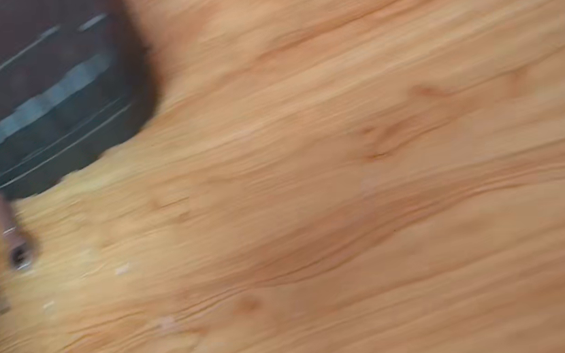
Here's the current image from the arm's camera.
### Okay, point (71, 341) versus point (3, 202): which one's closer to the camera?
Point (71, 341).

### the depth at the black case @ (30, 40)? I need it in cm.
25.4 centimetres.

### What's the distance to point (527, 137) from the camera position? I need it in cm.
25.1 centimetres.

